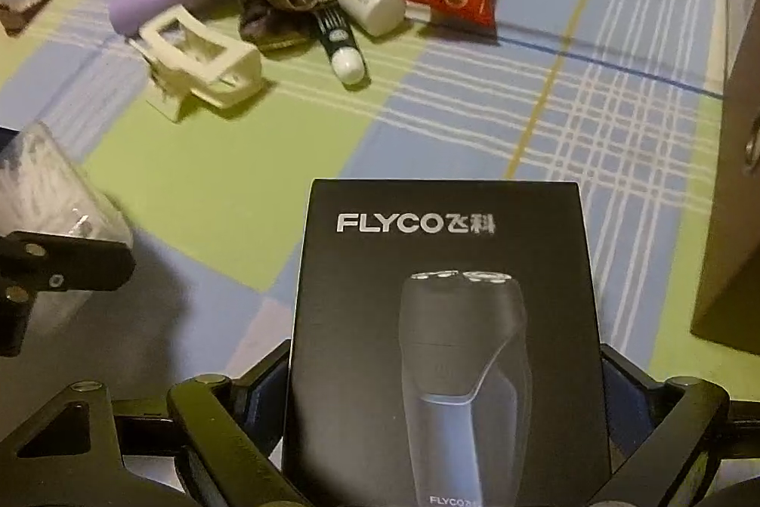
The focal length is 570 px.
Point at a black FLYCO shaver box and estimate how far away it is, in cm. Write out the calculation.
Pixel: (443, 270)
Edges: (295, 341), (599, 349)
Span in the image = √((599 - 295)² + (349 - 341)²) = 304 px
True span ≈ 6.9 cm
Depth = focal length × true span / span in the image = 570 × 6.9 / 304 = 12.9 cm
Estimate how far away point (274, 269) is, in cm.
22.2
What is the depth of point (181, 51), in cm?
27.8
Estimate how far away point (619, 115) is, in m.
0.254
